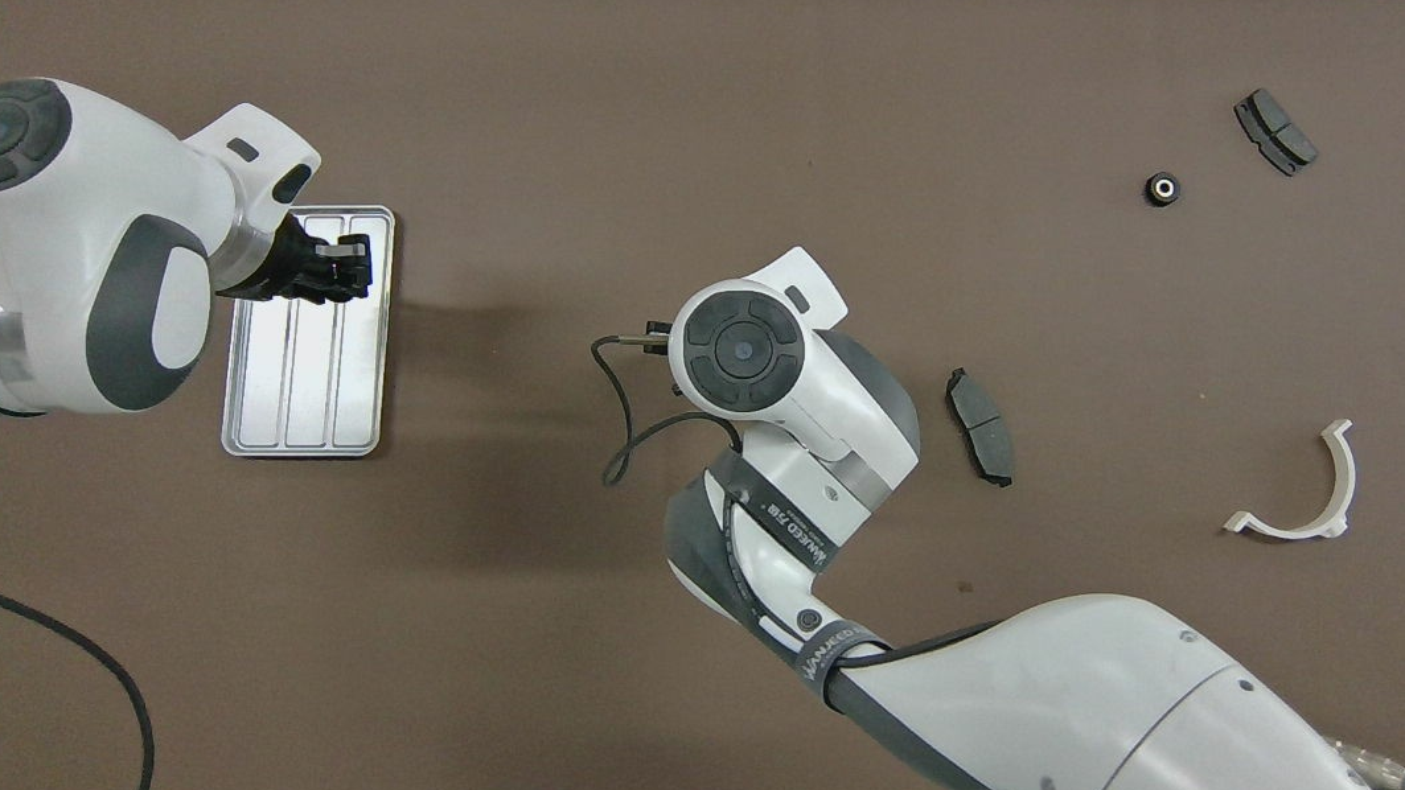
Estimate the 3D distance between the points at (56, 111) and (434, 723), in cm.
59.0
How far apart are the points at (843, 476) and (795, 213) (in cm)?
40.2
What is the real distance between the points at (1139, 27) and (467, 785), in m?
0.977
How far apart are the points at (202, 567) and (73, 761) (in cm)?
19.7
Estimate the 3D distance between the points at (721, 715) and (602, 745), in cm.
11.1
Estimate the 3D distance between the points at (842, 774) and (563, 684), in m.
0.268
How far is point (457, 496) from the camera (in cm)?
85.5
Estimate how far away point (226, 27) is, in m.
0.925
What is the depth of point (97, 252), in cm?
48.7
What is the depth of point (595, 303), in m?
0.882
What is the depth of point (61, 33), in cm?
92.9
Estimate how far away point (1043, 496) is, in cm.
85.9
